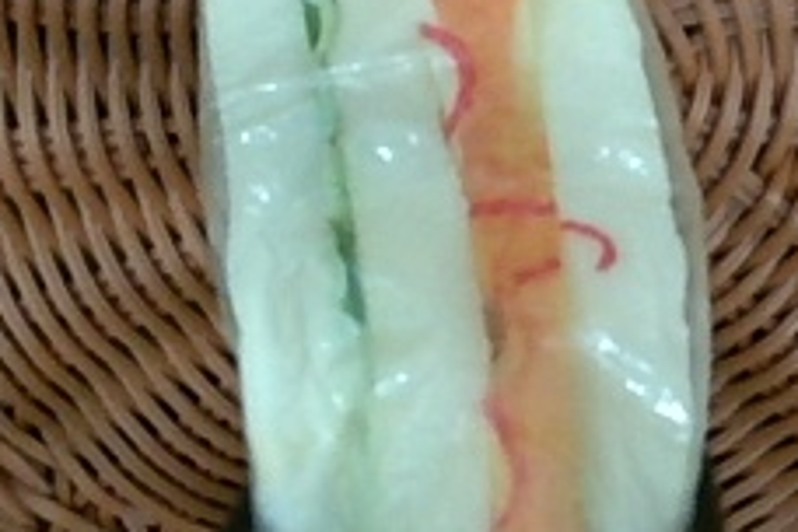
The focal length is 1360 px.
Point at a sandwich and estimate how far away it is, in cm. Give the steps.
Position in the image: (449, 379)
Endpoints: (225, 300), (700, 270)
Apparent span = √((700 − 225)² + (300 − 270)²) = 476 px
Physical span ≈ 5.1 cm
Depth = focal length × physical span ÷ apparent span = 1360 × 5.1 ÷ 476 = 14.6 cm
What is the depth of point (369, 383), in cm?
13.8
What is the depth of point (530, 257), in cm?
14.4
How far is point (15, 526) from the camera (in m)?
0.224
